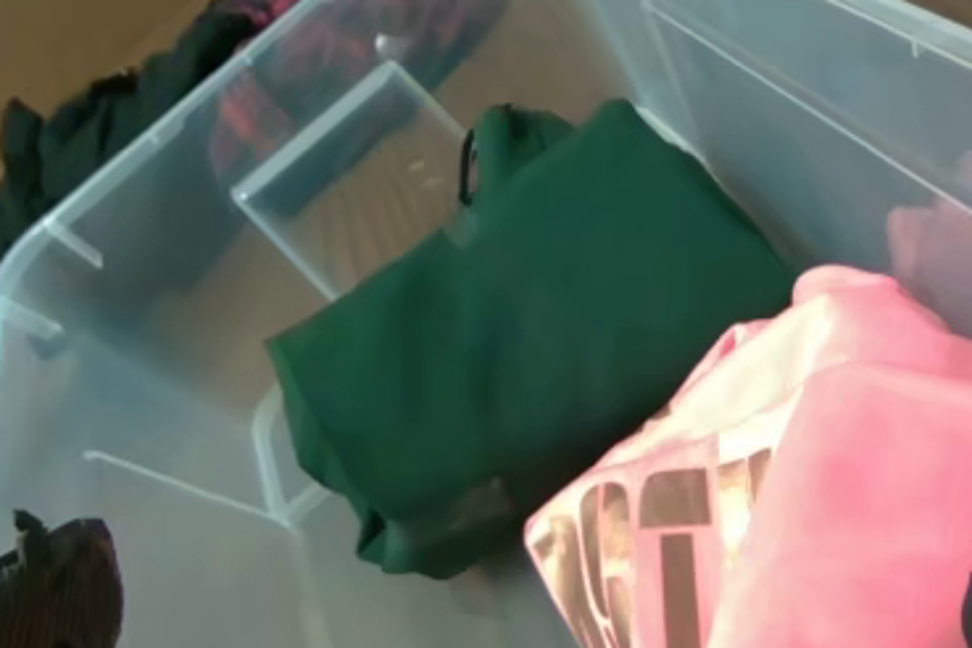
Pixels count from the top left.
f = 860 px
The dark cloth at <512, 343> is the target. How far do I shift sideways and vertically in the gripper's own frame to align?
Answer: Left by 11mm and down by 63mm.
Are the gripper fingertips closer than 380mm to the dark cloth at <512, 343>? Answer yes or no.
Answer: Yes.
